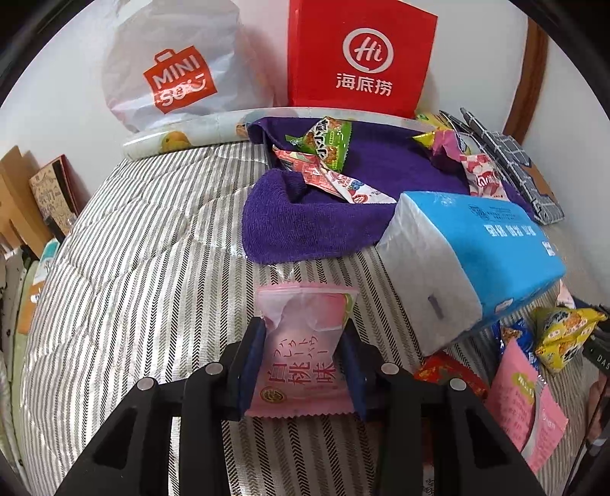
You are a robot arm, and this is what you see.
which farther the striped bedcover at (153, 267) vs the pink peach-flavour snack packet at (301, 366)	striped bedcover
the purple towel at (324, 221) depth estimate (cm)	13.9
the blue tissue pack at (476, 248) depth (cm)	9.4
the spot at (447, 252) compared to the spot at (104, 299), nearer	spot at (447, 252)
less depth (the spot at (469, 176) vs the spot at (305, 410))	spot at (305, 410)
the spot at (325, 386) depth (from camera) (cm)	9.9
